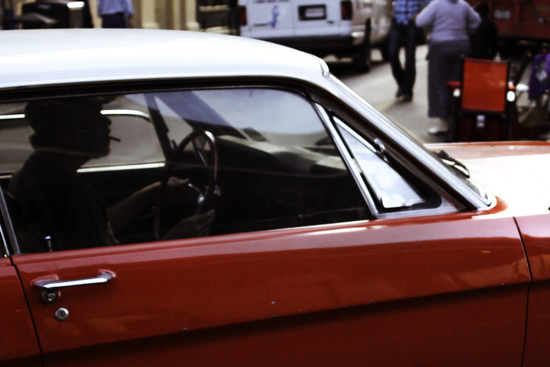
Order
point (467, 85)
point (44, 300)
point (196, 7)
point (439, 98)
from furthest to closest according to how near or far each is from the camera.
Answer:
1. point (196, 7)
2. point (439, 98)
3. point (467, 85)
4. point (44, 300)

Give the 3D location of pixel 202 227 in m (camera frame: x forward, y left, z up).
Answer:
(3.33, 0.20, -0.12)

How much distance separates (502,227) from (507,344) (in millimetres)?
352

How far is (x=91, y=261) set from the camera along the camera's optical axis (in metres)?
3.13

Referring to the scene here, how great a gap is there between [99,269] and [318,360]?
2.19ft

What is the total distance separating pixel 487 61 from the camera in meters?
11.5

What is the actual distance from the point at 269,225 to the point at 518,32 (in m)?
20.8

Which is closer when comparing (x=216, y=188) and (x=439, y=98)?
(x=216, y=188)

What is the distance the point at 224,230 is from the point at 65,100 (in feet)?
1.80

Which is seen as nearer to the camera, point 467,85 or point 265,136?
point 265,136

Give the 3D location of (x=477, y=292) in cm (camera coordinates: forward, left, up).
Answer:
(348, -59, -32)

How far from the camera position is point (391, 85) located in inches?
822

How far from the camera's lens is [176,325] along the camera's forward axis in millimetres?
3167

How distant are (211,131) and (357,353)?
752 millimetres

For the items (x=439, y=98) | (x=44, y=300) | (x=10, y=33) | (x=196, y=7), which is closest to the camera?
(x=44, y=300)

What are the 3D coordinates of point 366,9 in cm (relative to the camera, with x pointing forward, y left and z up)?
(2504, -191, 361)

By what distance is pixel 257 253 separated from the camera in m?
3.28

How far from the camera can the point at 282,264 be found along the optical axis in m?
3.29

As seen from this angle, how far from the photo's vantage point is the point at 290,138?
11.3ft

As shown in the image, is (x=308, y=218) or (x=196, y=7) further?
(x=196, y=7)

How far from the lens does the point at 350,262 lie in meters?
3.35

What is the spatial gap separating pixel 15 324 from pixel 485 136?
8.94 meters

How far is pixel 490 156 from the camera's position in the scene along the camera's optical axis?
4.87 m
